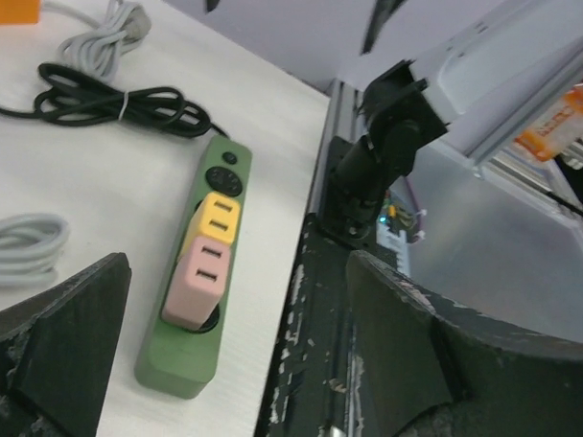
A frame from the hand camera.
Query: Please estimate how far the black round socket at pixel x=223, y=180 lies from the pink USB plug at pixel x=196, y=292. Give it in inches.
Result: About 6.2 in
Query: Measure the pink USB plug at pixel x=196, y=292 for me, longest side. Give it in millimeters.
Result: About 57 mm
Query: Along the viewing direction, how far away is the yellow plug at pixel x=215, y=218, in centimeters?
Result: About 27.4 cm
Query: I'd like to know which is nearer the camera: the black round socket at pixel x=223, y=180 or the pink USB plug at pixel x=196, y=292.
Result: The pink USB plug
